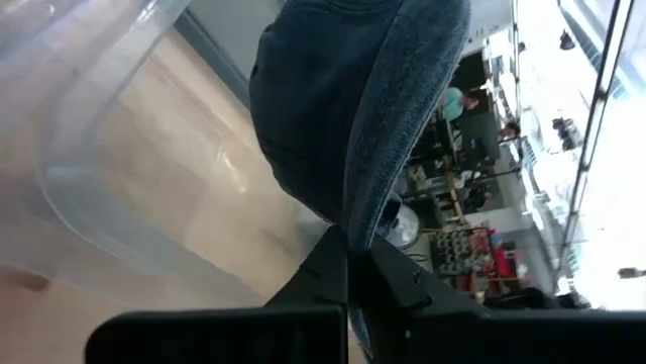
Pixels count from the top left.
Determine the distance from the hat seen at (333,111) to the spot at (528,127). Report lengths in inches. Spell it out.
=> Two hundred nine inches
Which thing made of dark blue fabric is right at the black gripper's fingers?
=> a denim hat
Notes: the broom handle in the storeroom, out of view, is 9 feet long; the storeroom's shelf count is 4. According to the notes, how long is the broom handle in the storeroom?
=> The broom handle in the storeroom is 9 feet long.
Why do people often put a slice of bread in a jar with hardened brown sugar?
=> The sugar takes up moisture from the bread and becomes soft again.
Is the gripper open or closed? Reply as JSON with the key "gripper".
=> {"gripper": "closed"}
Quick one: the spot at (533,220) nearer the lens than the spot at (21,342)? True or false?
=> False
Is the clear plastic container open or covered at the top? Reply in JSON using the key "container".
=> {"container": "open"}
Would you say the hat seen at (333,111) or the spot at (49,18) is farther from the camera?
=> The spot at (49,18)
